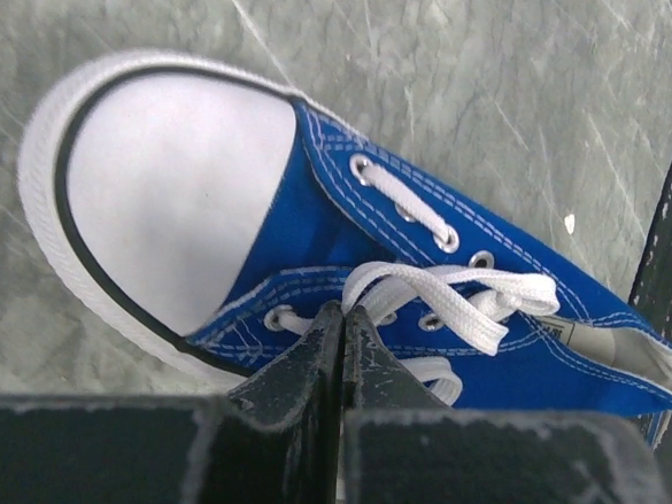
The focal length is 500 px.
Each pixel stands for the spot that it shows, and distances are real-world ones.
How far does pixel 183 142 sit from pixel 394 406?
0.082 metres

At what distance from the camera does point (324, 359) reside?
99mm

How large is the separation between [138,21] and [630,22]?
25.7cm

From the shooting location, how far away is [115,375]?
158mm

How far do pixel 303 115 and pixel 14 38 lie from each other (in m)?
0.081

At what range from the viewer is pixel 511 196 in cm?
23.2

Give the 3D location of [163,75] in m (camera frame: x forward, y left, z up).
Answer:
(0.122, 0.041, 0.043)

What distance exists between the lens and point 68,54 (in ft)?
0.475

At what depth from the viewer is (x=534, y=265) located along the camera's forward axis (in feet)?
0.530

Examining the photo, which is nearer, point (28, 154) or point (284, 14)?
point (28, 154)

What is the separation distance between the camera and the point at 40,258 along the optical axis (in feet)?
0.479

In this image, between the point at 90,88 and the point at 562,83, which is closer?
the point at 90,88

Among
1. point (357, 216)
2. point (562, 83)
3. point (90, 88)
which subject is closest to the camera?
point (90, 88)

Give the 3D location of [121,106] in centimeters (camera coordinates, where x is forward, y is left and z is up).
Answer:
(11.7, 4.9, 3.3)

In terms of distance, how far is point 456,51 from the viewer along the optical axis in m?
0.209

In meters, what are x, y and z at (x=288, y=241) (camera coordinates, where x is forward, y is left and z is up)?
(0.136, 0.013, 0.003)

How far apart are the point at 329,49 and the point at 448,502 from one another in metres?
0.177

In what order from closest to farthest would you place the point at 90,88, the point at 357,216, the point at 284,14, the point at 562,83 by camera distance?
1. the point at 90,88
2. the point at 357,216
3. the point at 284,14
4. the point at 562,83

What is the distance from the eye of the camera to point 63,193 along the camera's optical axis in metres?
0.115

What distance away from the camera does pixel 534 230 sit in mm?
242

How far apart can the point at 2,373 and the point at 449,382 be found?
0.450ft

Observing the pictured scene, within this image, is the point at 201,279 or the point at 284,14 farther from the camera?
the point at 284,14

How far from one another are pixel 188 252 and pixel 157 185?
0.69 inches
